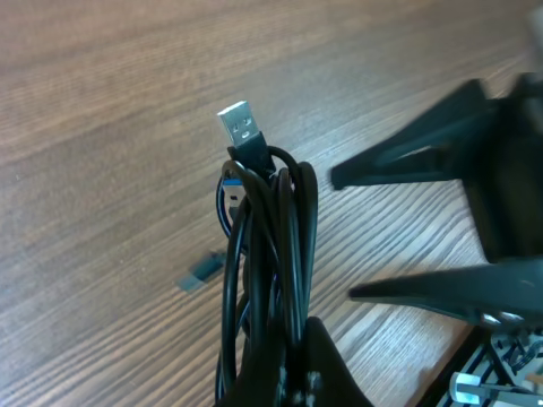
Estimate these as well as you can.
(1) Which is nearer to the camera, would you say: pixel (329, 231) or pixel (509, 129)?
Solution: pixel (509, 129)
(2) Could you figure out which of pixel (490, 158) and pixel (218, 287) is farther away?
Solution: pixel (218, 287)
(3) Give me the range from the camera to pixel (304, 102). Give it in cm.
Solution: 34.4 cm
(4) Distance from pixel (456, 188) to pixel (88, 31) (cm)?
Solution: 39.2 cm
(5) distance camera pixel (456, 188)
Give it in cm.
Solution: 41.6 cm
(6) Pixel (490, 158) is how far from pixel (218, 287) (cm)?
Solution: 20.3 cm
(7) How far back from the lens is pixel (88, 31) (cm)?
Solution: 27.4 cm
